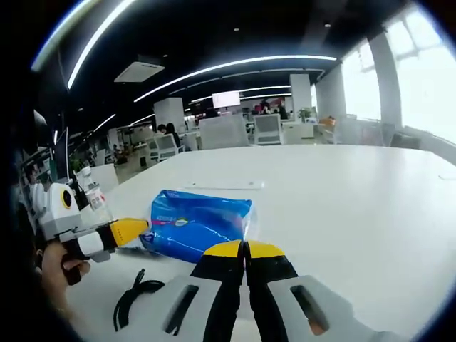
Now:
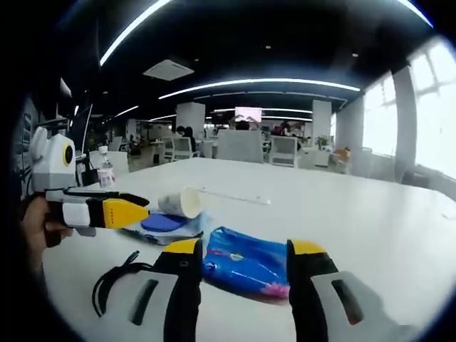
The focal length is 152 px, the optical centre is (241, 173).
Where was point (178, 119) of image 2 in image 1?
[157, 117]
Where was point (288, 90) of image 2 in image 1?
[263, 68]
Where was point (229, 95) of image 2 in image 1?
[204, 84]
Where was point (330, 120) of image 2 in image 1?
[309, 91]
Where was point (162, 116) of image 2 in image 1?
[141, 118]
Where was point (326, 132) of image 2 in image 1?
[307, 103]
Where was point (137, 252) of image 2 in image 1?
[143, 270]
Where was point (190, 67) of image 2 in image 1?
[160, 64]
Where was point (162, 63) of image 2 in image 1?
[131, 66]
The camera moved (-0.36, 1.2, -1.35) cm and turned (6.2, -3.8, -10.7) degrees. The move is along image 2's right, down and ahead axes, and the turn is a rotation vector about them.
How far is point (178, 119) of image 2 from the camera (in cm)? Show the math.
Match in image 1: (157, 117)
Lens distortion: too large to triangulate
Estimated depth ≈ 500.8 cm
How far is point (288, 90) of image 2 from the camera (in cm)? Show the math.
Match in image 1: (263, 68)
Lens distortion: too large to triangulate
Estimated depth ≈ 447.2 cm
